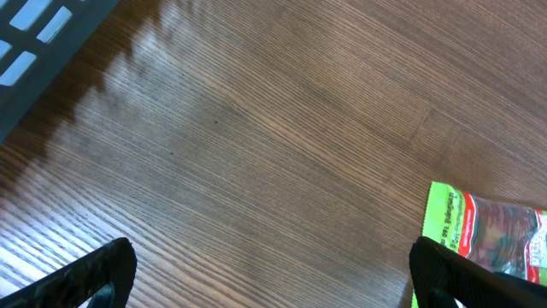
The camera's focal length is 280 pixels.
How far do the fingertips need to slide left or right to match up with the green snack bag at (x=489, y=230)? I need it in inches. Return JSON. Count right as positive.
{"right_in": 8.2}
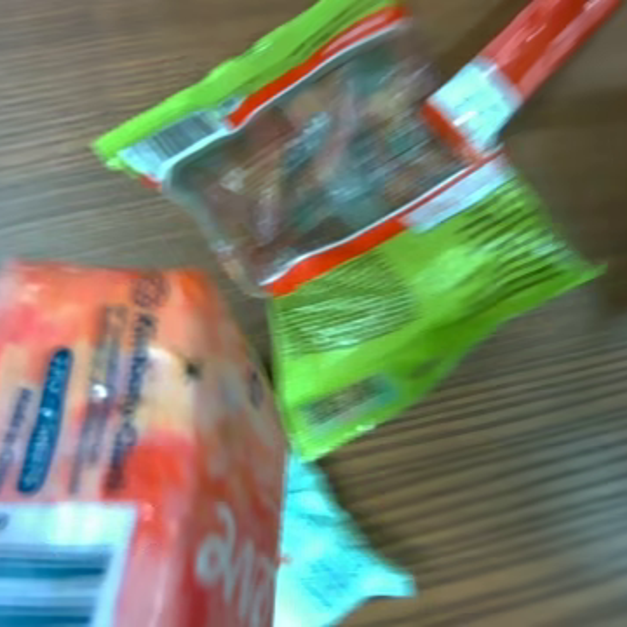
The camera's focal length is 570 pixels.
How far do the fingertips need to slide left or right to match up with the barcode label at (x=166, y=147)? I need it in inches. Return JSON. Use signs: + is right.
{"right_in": -3.3}
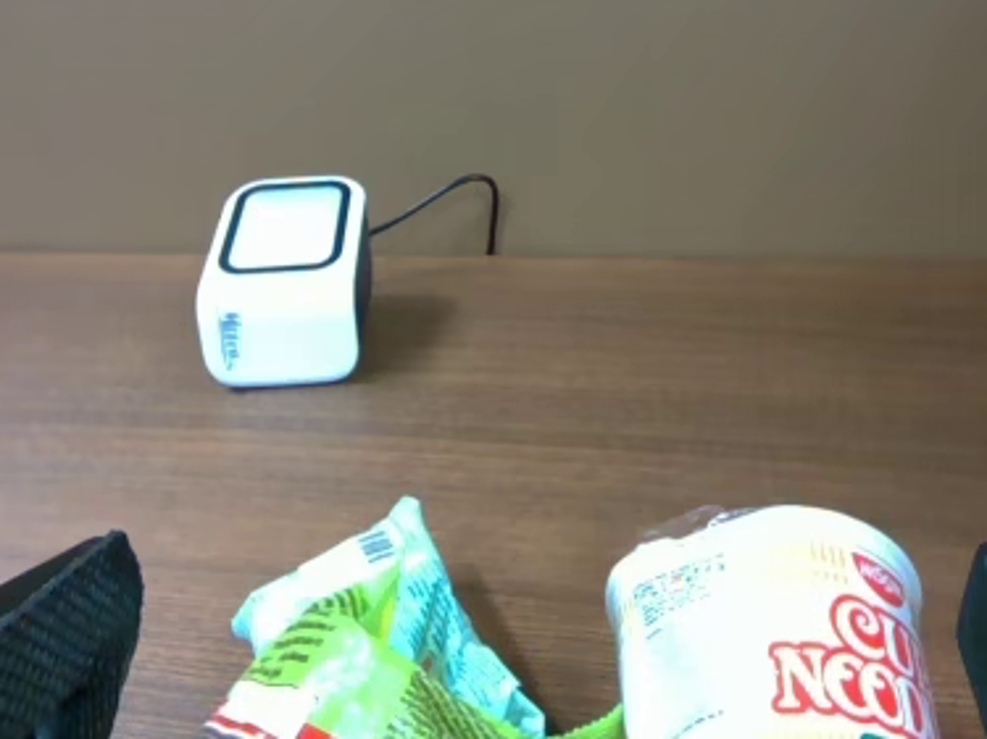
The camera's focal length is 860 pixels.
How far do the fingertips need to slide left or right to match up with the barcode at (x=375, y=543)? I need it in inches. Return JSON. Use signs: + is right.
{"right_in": -2.6}
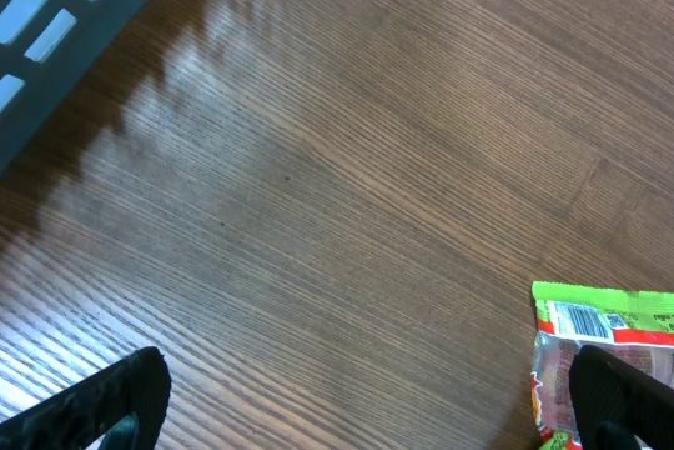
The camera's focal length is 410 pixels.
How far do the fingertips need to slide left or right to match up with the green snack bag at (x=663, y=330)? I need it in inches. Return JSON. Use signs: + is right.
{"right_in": 7.5}
